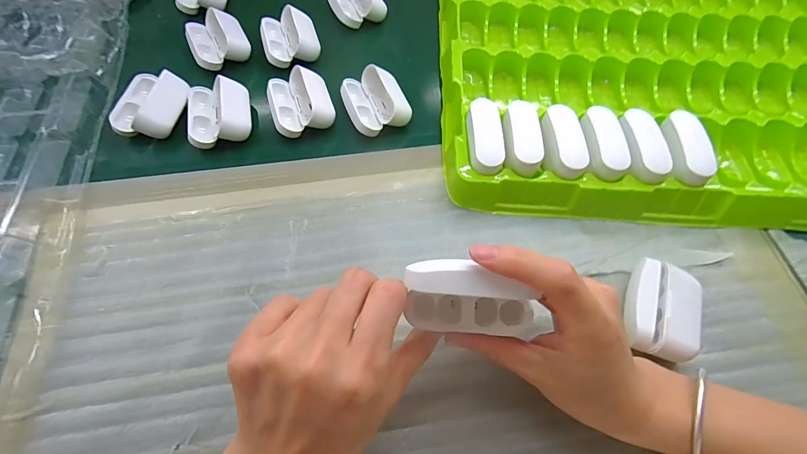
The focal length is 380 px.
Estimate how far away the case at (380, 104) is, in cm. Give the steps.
Edge pixels: (369, 64), (404, 126)
Actual size ≈ 6.5 cm
Apparent size = √((404 - 369)² + (126 - 64)²) = 71 px
Distance from the camera = focal length · actual size / apparent size = 380 · 6.5 / 71 = 34.8 cm
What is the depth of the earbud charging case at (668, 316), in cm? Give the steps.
Edge pixels: (664, 261), (664, 360)
Actual size ≈ 6.6 cm
Apparent size = 360 - 261 = 99 px
Distance from the camera = focal length · actual size / apparent size = 380 · 6.6 / 99 = 25.3 cm
